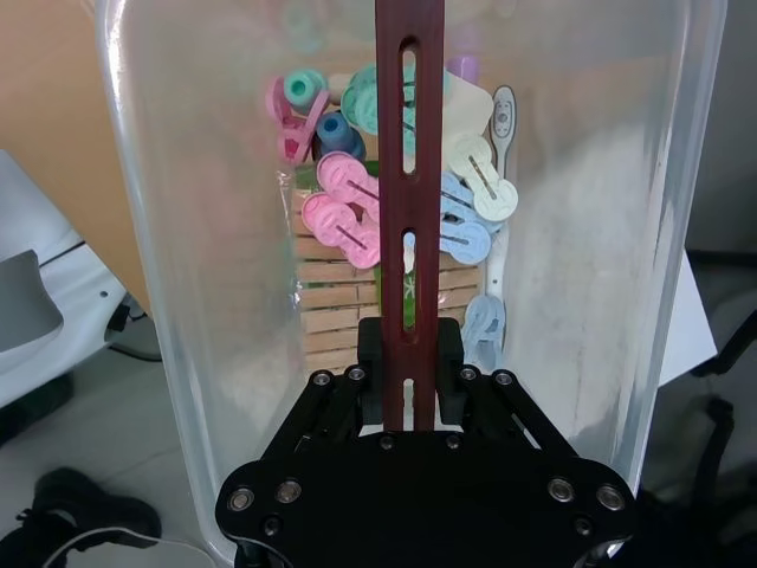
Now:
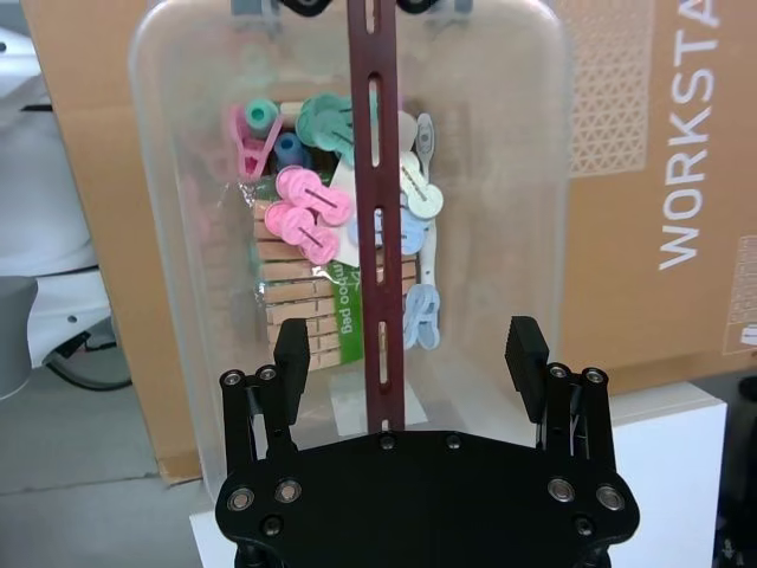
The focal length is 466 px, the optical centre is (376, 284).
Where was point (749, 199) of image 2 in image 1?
out of view
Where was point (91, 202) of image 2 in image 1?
[32, 167]
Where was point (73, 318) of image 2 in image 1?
[105, 293]
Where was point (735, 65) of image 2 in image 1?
out of view
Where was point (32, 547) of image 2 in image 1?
[182, 495]
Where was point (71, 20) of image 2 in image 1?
out of view
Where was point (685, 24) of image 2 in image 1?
out of view
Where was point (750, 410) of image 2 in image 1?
out of view
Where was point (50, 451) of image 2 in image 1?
[159, 420]
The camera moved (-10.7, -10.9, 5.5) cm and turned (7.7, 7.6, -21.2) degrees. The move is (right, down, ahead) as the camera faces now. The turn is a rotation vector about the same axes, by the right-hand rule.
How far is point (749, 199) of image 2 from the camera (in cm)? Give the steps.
Same point in image 1: out of view, so can't triangulate
Depth by eye ≈ 42.7 cm
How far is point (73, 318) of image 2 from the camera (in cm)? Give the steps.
Same point in image 1: (105, 293)
Lens distortion: small
Without the rotation = (105, 293) rotated by (-7.7, -7.6, 21.2) degrees = (22, 238)
Parallax in y = 238 - 318 = -80 px
Pixels from centre = 238 - 284 = -46 px
Depth = (focal length × move down - pixels from centre × move ahead) / parallax = (466 × (-10.9) - (-46) × 5.5) / (-80) = (-5079.4 - (-253)) / (-80) = -4826.4 / (-80) = 60.3 cm
